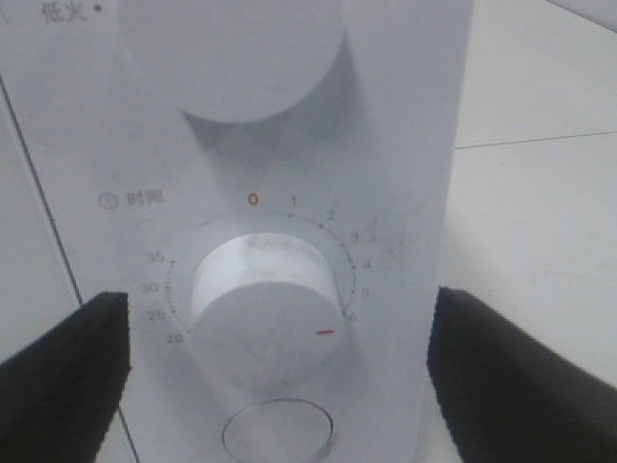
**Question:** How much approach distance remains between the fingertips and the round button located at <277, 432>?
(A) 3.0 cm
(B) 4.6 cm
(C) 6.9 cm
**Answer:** (A) 3.0 cm

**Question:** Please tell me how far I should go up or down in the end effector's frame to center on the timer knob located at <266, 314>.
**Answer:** 0.3 cm up.

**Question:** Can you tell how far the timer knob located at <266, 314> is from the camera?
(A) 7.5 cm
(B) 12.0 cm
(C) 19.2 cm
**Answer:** (B) 12.0 cm

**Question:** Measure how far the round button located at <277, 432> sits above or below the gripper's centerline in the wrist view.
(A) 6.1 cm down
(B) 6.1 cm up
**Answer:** (A) 6.1 cm down

